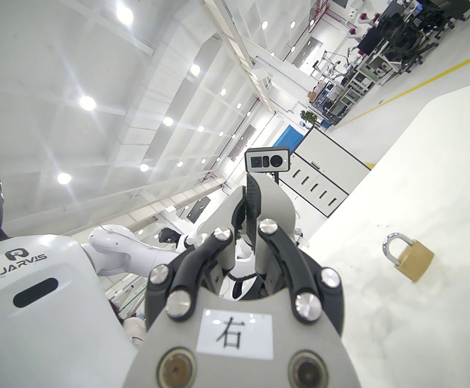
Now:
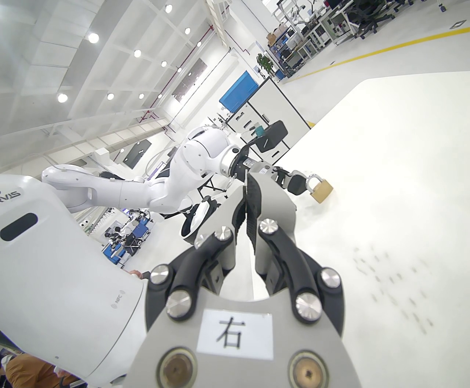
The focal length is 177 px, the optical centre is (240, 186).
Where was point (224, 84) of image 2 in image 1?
[273, 141]
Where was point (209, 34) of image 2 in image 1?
[256, 105]
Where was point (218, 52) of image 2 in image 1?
[265, 117]
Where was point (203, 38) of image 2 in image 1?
[252, 108]
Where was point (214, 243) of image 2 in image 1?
on the gripper
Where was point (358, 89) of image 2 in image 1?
[427, 111]
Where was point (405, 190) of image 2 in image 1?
out of view
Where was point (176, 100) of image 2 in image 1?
[231, 161]
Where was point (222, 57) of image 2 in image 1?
[269, 120]
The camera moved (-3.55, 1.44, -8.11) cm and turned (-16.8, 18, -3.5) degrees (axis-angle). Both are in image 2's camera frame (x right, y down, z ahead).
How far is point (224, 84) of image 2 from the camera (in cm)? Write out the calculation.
Same point in image 1: (273, 141)
Lens distortion: small
With the camera's turn undone = (273, 141) rotated by (16.8, -18, 3.5) degrees = (222, 81)
Parallax in y = 81 - 84 = -3 px, too small to triangulate
Estimated depth ~ 553.9 cm
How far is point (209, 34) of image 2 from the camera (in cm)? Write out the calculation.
Same point in image 1: (256, 105)
Lens distortion: too large to triangulate
Estimated depth ~ 525.0 cm
